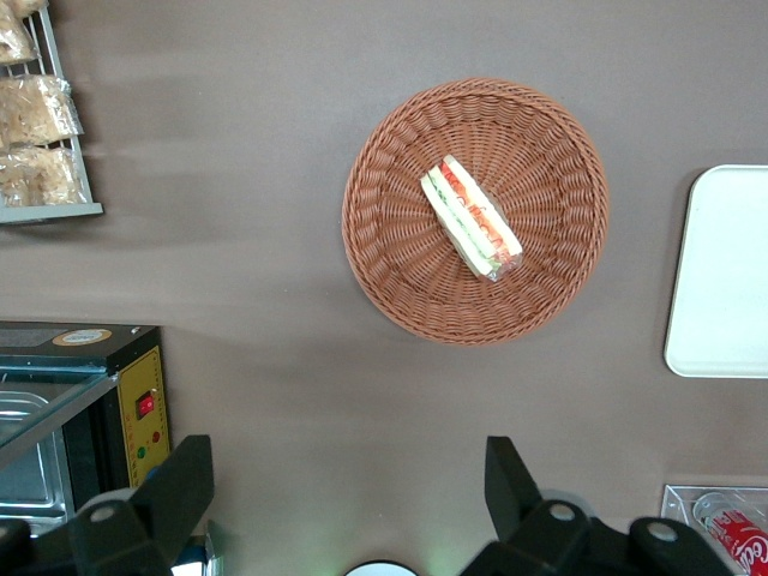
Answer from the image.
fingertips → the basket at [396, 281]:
41.4 cm
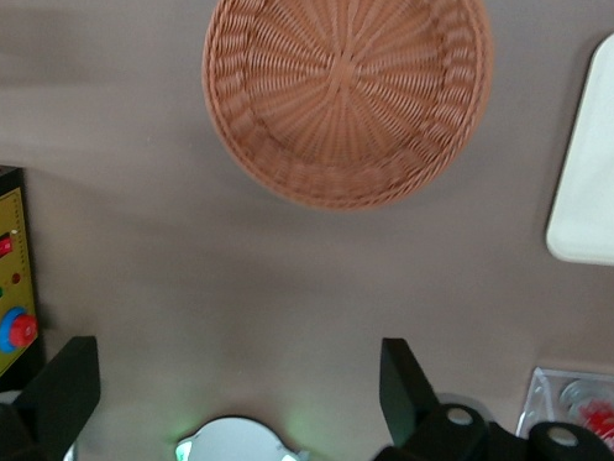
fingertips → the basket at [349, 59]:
42.1 cm
